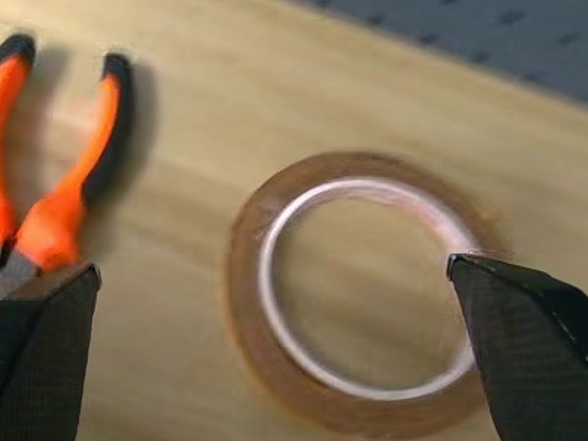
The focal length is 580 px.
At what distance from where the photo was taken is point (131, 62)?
225 mm

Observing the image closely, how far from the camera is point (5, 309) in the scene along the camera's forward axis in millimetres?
75

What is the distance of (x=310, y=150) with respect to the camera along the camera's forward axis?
0.753 feet

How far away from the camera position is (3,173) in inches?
7.57

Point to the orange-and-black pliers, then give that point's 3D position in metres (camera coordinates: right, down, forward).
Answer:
[54, 230], at (-0.076, 0.003, 0.176)

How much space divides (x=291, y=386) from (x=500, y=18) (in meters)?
0.166

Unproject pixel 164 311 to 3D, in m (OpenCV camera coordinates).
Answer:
(-0.043, 0.030, 0.189)

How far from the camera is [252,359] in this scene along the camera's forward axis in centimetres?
19.0

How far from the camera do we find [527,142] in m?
0.257

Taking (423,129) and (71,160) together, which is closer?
(71,160)

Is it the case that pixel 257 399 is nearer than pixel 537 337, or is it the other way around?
pixel 537 337

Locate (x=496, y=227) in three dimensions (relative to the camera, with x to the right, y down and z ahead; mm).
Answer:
(78, 3, 236)

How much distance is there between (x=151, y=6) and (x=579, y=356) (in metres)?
0.218

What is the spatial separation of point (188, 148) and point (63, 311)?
0.453 ft

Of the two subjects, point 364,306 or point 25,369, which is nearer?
point 25,369

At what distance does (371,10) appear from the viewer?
0.251 m

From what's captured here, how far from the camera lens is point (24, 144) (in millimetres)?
199

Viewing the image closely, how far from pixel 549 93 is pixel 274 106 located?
125mm
